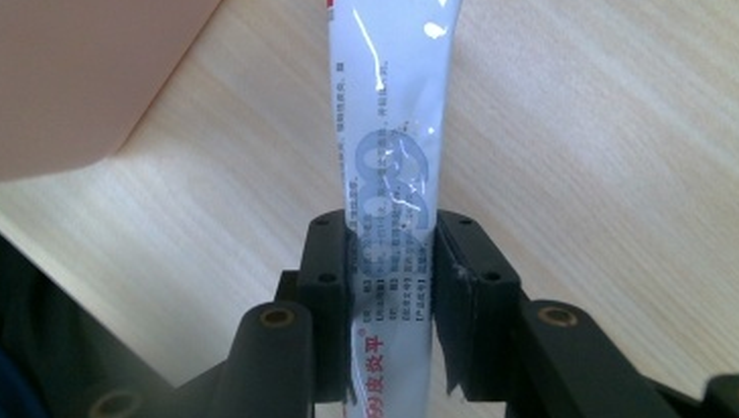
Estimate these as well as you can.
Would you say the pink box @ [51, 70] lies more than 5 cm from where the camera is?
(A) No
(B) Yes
(B) Yes
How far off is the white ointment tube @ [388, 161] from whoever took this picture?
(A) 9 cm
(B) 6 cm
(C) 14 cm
(A) 9 cm
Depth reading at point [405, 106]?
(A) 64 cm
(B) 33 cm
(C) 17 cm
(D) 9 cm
(D) 9 cm
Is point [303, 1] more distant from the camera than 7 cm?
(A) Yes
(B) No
(A) Yes
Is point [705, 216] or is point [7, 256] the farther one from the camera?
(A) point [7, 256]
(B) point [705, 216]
(A) point [7, 256]
